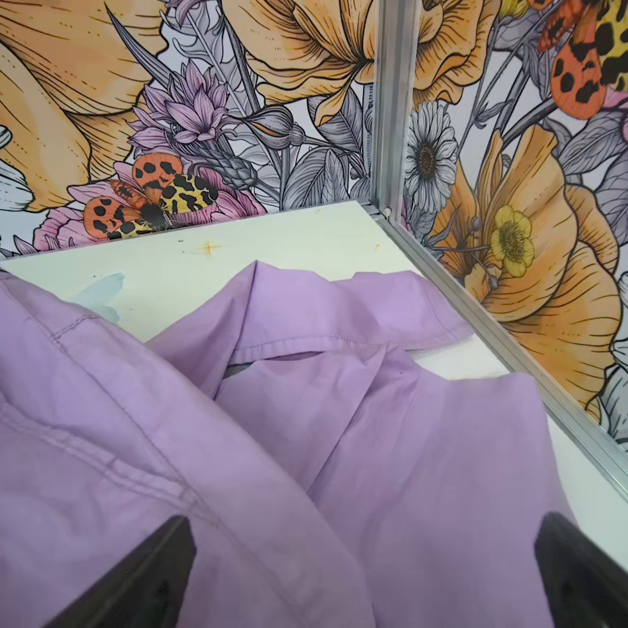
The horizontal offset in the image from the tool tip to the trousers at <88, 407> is 12 cm left.
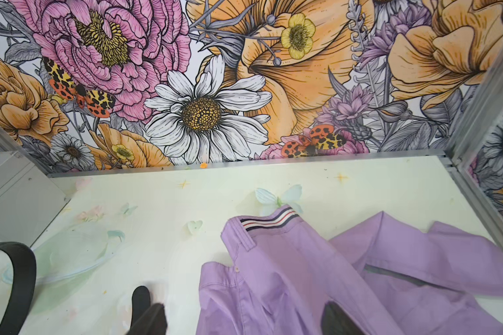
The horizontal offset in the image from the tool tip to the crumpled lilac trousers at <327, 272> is 10 cm right.
